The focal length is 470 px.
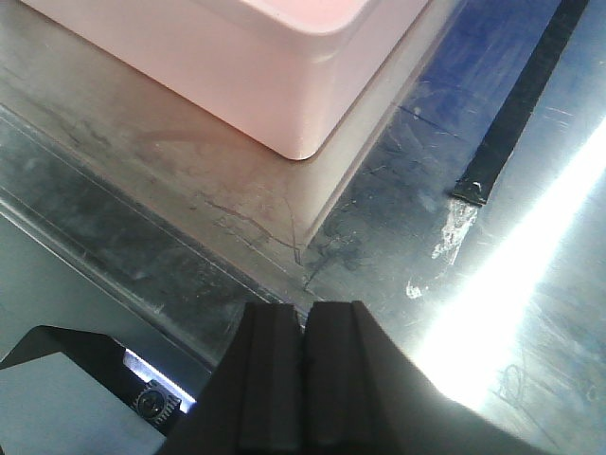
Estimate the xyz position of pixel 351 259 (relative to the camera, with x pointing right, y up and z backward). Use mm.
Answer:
(24, -22, -221)

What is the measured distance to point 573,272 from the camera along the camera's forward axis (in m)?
0.224

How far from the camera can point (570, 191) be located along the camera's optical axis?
0.808 feet

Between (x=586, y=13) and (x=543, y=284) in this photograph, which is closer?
(x=543, y=284)

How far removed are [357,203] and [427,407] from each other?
0.553 ft

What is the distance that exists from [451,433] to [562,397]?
0.542 feet

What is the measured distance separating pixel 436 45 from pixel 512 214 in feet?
0.403

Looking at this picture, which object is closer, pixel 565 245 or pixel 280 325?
pixel 280 325

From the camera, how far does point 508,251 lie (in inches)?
8.96

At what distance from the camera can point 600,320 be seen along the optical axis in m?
0.213

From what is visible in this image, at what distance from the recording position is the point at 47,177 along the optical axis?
228mm

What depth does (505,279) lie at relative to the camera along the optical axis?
0.723 feet

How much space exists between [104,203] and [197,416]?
0.567 ft

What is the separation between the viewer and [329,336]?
100 mm

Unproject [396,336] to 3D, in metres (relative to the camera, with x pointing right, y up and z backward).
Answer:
(0.041, -0.055, -0.205)

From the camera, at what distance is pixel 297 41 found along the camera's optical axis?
0.163m

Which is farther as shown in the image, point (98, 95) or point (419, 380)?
point (98, 95)

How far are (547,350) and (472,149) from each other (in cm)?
11.0

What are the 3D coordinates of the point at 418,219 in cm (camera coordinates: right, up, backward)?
(5.9, -0.4, -23.4)

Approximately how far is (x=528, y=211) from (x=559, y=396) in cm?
8.9

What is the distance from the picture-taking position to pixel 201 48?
0.684ft

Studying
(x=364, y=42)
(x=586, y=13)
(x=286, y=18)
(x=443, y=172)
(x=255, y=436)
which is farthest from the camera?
(x=586, y=13)

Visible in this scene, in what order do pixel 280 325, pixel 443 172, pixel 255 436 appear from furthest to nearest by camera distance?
pixel 443 172
pixel 280 325
pixel 255 436
